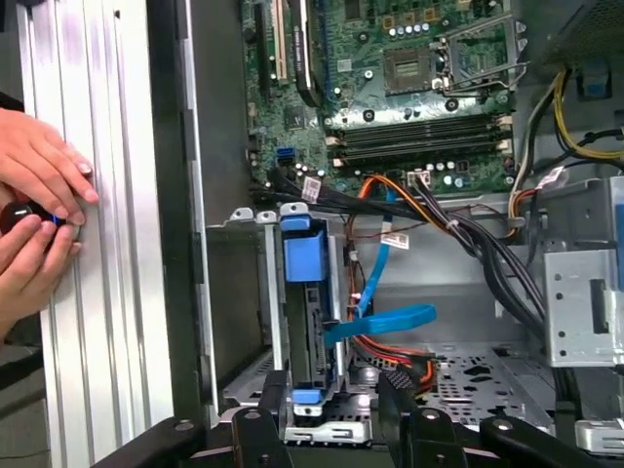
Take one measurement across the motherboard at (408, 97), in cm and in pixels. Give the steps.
Real span ~ 25.0 cm
Endpoints: (248, 97), (513, 97)
Span in pixels = 513 - 248 = 265 px
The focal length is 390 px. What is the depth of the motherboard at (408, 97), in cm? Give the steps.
Distance from the camera = focal length * real span / span in pixels = 390 * 25.0 / 265 = 36.8 cm
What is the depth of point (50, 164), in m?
0.43
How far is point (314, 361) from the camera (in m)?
0.24
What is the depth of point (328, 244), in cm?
24.7
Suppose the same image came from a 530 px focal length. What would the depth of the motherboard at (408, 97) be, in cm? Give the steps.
Distance from the camera = focal length * real span / span in pixels = 530 * 25.0 / 265 = 50.0 cm
